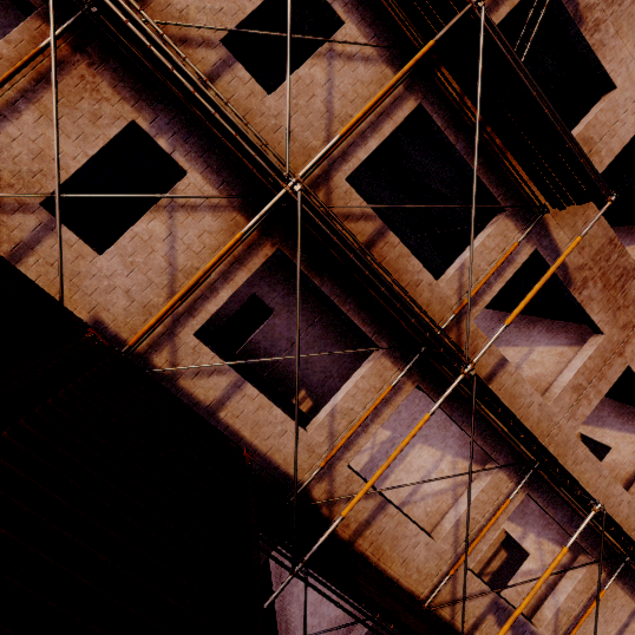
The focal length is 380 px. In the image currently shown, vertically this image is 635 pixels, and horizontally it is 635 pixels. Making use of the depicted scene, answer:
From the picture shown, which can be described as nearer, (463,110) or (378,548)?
(463,110)

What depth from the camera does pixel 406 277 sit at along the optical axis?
754cm

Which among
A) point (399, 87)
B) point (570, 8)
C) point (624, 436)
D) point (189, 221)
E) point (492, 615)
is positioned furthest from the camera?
point (624, 436)

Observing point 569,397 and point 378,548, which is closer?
point 378,548

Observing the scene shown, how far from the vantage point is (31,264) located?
6.17 metres

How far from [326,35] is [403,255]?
554 cm

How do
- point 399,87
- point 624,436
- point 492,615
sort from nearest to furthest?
point 399,87 < point 492,615 < point 624,436

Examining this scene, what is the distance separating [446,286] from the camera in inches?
305

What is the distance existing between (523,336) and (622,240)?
420cm

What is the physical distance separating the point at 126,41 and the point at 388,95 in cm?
440

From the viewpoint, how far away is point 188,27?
6144 mm

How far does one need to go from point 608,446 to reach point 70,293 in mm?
14634

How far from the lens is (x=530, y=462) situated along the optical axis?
853 cm

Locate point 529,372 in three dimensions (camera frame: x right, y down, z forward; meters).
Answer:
(5.88, 1.49, 10.33)

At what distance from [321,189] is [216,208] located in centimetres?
194

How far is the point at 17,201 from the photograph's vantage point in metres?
6.01

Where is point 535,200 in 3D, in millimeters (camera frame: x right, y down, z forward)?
(4762, -2577, 7929)

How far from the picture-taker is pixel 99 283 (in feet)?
21.0

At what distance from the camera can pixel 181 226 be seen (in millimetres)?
6542

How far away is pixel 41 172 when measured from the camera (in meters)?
6.02

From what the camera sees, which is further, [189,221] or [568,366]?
[568,366]

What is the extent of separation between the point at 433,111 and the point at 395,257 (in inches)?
118

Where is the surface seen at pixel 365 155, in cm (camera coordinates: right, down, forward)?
(93, -312, 704)
